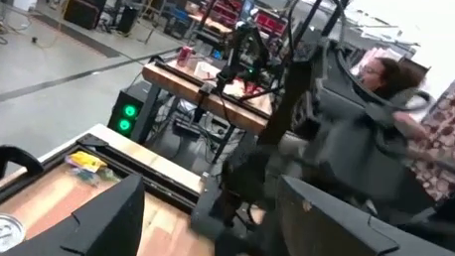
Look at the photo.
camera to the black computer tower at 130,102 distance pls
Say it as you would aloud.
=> Two thousand three hundred three millimetres
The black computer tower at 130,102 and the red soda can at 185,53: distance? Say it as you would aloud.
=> Five hundred thirty-seven millimetres
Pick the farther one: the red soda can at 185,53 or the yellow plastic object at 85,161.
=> The red soda can
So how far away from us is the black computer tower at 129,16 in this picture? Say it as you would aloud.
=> Five thousand five hundred ninety-nine millimetres
